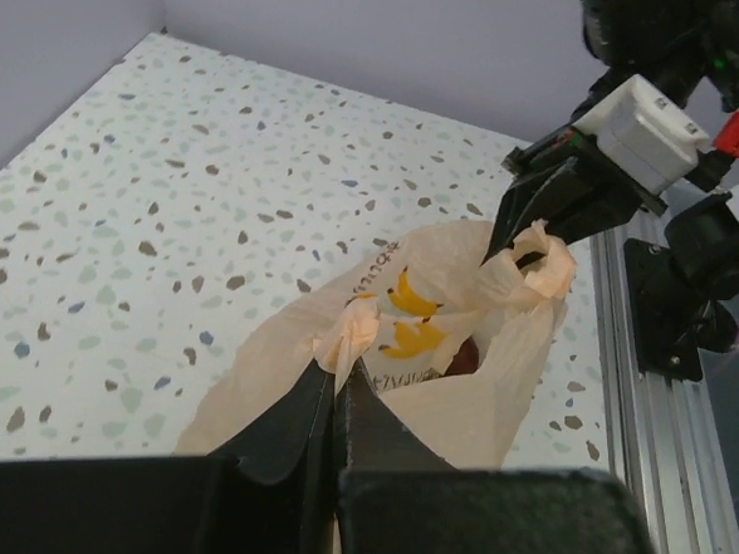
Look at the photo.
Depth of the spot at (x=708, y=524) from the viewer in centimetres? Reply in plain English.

44.7 centimetres, roughly.

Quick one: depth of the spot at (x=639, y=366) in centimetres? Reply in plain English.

Approximately 54.3 centimetres.

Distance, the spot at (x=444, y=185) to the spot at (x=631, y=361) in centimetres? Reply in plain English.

About 31.6 centimetres apart.

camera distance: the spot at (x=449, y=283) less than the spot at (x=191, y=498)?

No

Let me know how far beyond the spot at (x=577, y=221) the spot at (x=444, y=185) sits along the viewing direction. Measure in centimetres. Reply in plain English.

Close to 35.4 centimetres.

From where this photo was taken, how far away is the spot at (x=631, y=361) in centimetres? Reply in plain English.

54.6 centimetres or so.

